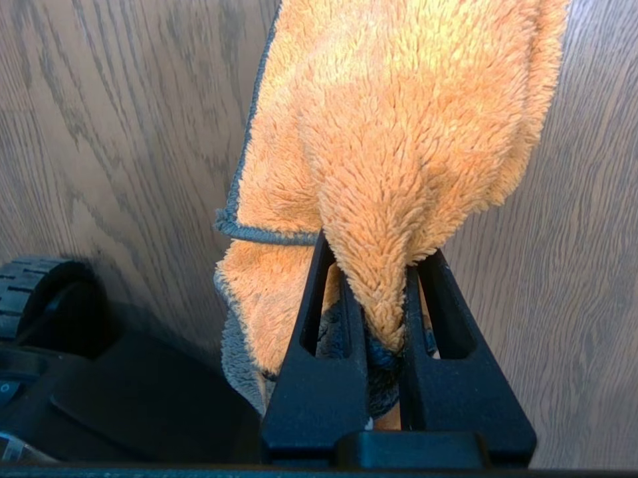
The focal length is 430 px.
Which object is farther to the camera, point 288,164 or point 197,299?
point 197,299

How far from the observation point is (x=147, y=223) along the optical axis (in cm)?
48.7

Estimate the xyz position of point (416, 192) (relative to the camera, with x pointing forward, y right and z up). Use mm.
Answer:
(92, 21, 10)

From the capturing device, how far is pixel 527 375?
507mm

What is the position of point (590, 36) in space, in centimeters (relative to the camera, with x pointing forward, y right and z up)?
(34.7, 22.8, 17.0)

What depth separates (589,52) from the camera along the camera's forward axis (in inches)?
13.87

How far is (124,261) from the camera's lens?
1.685ft

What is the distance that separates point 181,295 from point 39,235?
6.91 inches

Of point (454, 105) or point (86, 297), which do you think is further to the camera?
point (86, 297)

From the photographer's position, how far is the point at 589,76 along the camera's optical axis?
0.359 metres

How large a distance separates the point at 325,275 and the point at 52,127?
1.491 ft

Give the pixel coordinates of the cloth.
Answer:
(390, 132)

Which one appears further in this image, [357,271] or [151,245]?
[151,245]

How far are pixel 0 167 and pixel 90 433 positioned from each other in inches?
12.06

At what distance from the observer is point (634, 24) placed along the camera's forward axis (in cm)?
34.0

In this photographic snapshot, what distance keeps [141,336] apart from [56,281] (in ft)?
0.356

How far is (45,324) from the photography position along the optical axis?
0.445 m

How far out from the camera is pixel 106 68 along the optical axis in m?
0.418
